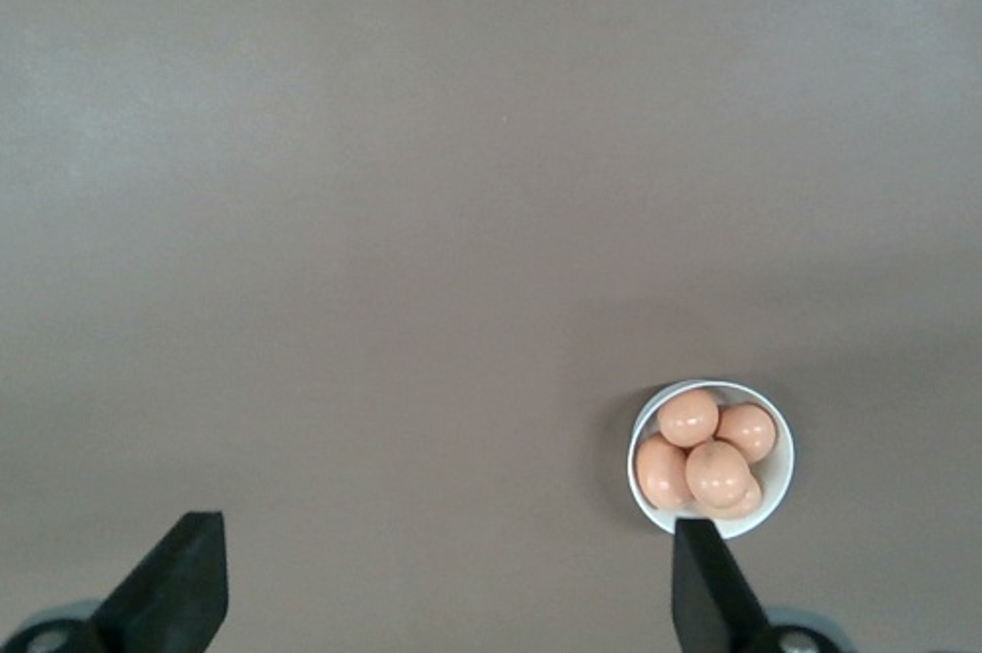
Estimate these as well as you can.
> The bowl at pixel (x=774, y=471) within 500 millimeters of the fingers' ends? Write 1 for yes and 0 for no.
1
> Tool tip moves 500 millimeters along its heading. Still short of the orange-brown egg at pixel (x=662, y=461) afterwards? Write 1 for yes and 0 for no.
0
> left or right for the orange-brown egg at pixel (x=662, y=461)
right
